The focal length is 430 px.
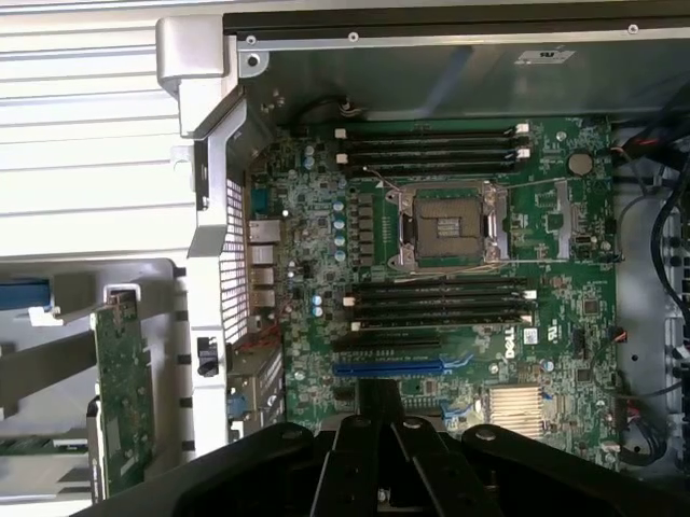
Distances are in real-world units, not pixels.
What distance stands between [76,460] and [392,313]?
307 mm

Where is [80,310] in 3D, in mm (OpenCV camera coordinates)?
(-227, 41, 362)

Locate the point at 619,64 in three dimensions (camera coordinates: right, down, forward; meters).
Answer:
(0.169, -0.122, 0.257)

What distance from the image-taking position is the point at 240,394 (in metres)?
0.242

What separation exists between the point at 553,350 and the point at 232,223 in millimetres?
281

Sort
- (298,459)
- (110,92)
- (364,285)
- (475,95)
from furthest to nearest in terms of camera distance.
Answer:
1. (110,92)
2. (364,285)
3. (475,95)
4. (298,459)

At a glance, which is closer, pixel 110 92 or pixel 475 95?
pixel 475 95

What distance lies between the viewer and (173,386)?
0.378 metres

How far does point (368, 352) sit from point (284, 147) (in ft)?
0.613

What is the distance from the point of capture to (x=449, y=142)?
13.82 inches

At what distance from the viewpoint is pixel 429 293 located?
1.160 feet

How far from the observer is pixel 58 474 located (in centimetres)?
37.2

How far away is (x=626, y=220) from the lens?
1.191 ft

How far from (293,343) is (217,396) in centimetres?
15.3

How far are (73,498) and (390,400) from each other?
36.4cm

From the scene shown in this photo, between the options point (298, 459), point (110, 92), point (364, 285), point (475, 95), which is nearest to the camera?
point (298, 459)

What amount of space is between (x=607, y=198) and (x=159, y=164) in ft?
1.277

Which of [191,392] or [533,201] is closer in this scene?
[533,201]

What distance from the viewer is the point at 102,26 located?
14.64 inches

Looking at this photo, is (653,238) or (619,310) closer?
(653,238)

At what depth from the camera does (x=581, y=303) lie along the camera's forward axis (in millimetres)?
356

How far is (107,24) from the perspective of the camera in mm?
372

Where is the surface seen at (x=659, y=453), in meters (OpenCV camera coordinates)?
(0.264, 0.160, 0.351)
